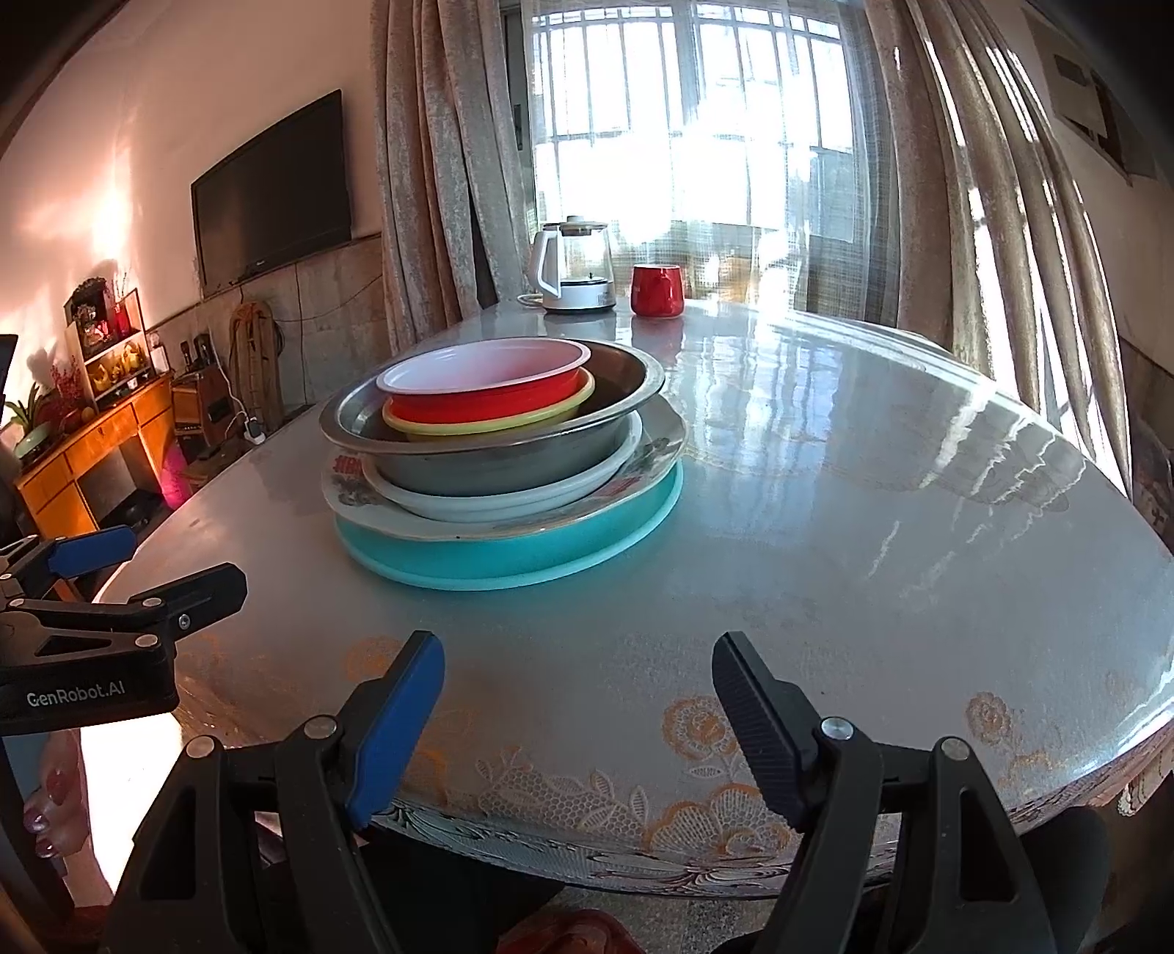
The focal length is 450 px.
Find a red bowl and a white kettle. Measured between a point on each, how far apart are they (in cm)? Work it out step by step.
Red bowl: at (515, 398), depth ~ 18.8 cm
White kettle: at (572, 276), depth ~ 73.7 cm
Offset across the image ~ 37.8 cm
Depth offset = 73.7 - 18.8 = 54.9 cm
Distance = sqrt(offset across the image**2 + depth offset**2) = sqrt(37.8**2 + 54.9**2) = 66.7 cm
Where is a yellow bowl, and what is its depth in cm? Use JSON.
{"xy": [572, 402], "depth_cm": 20.4}
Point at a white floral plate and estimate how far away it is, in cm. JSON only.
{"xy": [352, 498], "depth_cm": 18.7}
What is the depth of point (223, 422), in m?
1.500
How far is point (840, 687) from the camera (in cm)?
13.4
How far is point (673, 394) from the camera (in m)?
0.370
